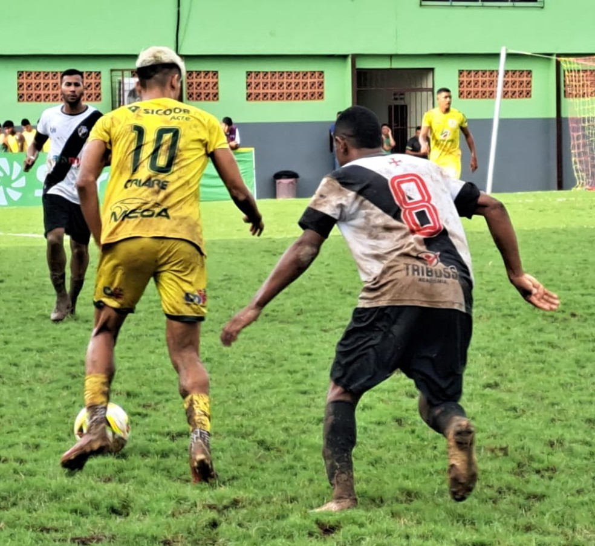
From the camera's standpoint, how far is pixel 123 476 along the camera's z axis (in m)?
5.15

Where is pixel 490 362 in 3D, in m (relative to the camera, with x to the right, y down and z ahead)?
(1.32, 0.61, 7.80)

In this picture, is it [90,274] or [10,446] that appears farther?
[90,274]

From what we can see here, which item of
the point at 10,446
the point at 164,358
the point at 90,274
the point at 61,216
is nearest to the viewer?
the point at 10,446

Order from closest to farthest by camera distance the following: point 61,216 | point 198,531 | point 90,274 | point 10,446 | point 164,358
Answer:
point 198,531, point 10,446, point 164,358, point 61,216, point 90,274

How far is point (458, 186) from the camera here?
15.7ft

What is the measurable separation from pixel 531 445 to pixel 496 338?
304cm

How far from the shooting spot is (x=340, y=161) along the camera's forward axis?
4.79m

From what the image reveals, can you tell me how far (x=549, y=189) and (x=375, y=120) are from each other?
2995cm

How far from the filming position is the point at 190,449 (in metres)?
4.95

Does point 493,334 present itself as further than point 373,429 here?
Yes

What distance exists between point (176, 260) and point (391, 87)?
29.5 metres

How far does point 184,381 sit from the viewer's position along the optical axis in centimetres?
528

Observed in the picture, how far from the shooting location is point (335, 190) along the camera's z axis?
460cm

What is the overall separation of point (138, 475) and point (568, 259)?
8729mm

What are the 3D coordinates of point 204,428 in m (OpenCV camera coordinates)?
(-0.41, 0.69, 5.05)

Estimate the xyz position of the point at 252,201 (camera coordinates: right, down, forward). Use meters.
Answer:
(-0.22, -0.35, 5.59)

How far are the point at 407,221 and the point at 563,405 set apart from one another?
248 cm

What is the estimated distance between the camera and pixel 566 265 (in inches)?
490

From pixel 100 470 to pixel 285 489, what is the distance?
90cm

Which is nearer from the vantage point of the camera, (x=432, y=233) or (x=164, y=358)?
(x=432, y=233)

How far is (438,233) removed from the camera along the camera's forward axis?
461 cm

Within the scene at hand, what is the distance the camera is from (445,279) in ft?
14.9
